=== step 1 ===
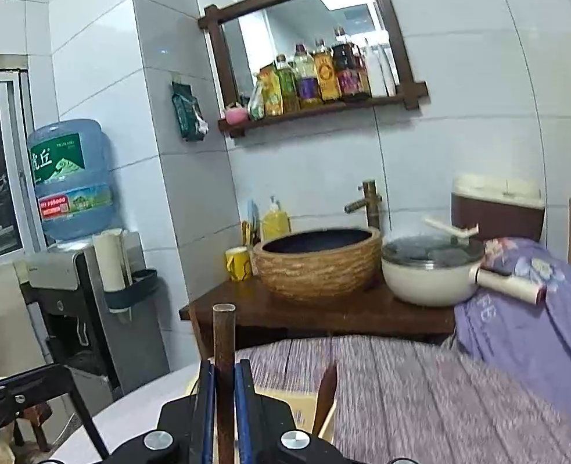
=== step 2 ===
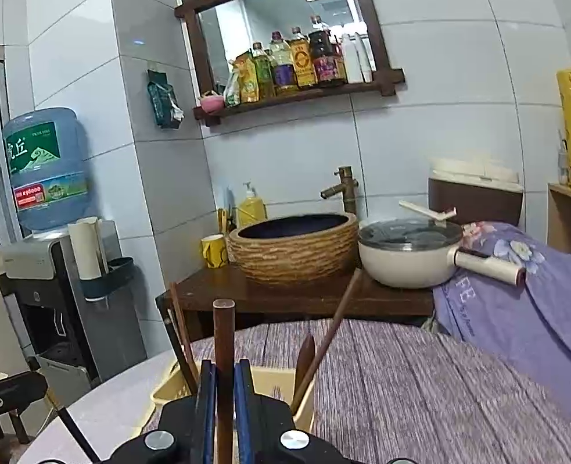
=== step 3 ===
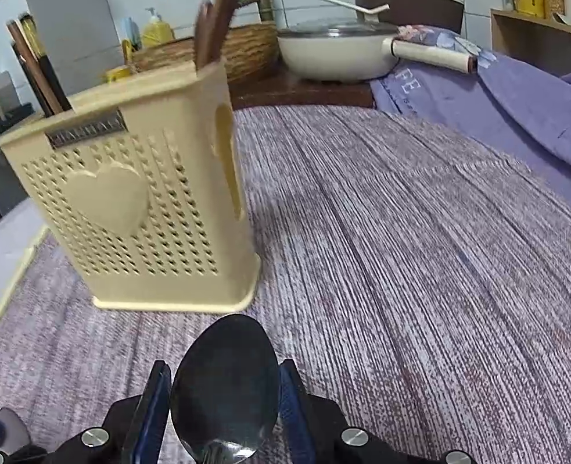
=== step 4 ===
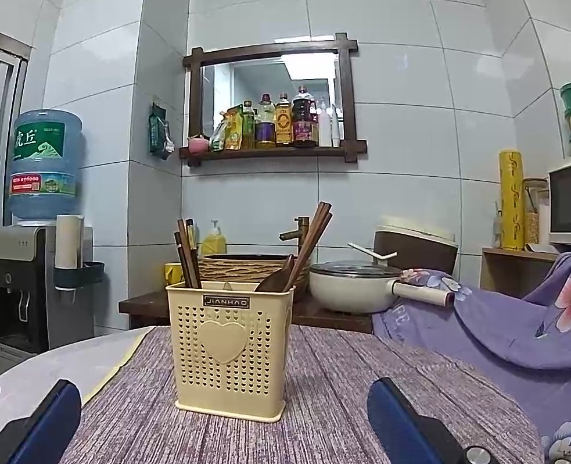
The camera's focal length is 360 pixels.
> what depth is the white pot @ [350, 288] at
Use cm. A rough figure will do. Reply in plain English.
The white pot @ [350, 288] has a depth from the camera of 96 centimeters.
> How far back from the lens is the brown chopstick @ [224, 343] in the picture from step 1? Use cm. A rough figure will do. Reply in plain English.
The brown chopstick @ [224, 343] in the picture from step 1 lies at roughly 12 centimeters from the camera.
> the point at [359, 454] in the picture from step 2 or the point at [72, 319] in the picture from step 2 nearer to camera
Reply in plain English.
Out of the point at [359, 454] in the picture from step 2 and the point at [72, 319] in the picture from step 2, closest to the camera is the point at [359, 454] in the picture from step 2.
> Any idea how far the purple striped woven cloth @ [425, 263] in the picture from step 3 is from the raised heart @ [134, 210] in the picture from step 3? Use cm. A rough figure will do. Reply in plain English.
Measured point to point, the purple striped woven cloth @ [425, 263] in the picture from step 3 and the raised heart @ [134, 210] in the picture from step 3 are 21 centimeters apart.
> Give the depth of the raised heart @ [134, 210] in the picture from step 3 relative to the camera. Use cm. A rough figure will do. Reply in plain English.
The raised heart @ [134, 210] in the picture from step 3 sits 19 centimeters from the camera.
